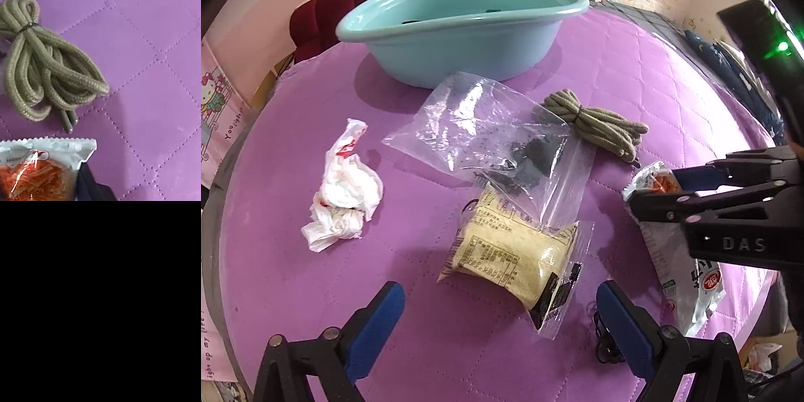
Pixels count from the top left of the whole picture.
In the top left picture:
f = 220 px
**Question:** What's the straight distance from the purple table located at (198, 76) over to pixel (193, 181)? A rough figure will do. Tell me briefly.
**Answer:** Straight line: 8 centimetres.

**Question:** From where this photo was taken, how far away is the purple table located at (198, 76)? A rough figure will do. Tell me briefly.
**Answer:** 16 centimetres from the camera.

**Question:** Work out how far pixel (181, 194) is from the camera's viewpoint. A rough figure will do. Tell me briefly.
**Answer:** Estimated at 14 centimetres.

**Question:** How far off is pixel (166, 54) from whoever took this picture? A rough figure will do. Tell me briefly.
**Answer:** Roughly 16 centimetres.

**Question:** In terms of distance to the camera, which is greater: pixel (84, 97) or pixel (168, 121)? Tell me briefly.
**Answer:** The more distant is pixel (168, 121).

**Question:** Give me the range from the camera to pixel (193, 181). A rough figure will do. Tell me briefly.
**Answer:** Pixel (193, 181) sits about 14 centimetres away.

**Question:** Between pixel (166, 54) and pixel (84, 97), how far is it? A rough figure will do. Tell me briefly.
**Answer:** I'd say 8 centimetres.

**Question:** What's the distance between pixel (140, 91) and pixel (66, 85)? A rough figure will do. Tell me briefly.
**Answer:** Around 6 centimetres.

